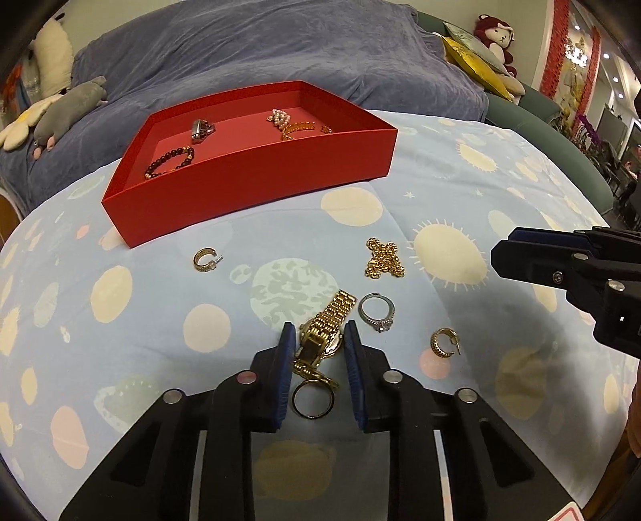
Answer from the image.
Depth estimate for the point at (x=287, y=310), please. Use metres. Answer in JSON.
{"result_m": 0.136}
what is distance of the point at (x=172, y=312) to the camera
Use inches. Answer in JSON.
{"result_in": 5.1}
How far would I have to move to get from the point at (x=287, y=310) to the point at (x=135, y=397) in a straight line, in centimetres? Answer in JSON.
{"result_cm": 10.6}
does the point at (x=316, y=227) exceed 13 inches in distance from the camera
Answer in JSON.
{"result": false}
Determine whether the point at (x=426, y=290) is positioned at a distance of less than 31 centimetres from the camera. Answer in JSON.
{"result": true}
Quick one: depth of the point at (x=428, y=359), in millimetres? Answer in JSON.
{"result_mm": 121}
